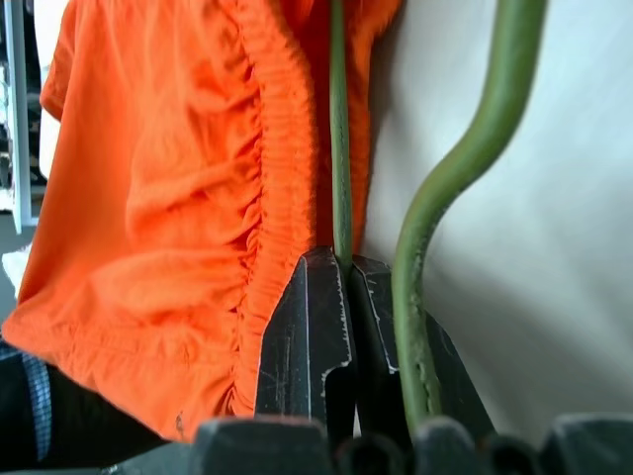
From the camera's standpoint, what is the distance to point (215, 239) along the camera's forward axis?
11.7 cm

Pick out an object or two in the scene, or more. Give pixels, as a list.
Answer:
- wire hanger [338, 128]

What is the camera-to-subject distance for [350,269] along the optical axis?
8.0 cm

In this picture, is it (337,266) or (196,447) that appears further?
(337,266)

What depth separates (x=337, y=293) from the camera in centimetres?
6.9

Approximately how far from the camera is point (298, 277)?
0.075 m

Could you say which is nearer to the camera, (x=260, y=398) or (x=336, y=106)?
(x=260, y=398)

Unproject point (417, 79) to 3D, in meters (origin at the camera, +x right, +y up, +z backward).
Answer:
(0.024, 0.035, -0.087)

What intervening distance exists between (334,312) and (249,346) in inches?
1.79

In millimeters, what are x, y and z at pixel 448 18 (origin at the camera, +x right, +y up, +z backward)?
(28, 45, -81)

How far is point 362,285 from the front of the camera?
2.85 inches

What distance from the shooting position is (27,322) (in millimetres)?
243

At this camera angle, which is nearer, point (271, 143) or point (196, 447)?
point (196, 447)

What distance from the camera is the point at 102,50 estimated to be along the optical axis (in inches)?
8.03

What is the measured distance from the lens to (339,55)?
0.083 meters

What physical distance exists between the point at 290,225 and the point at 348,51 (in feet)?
0.135
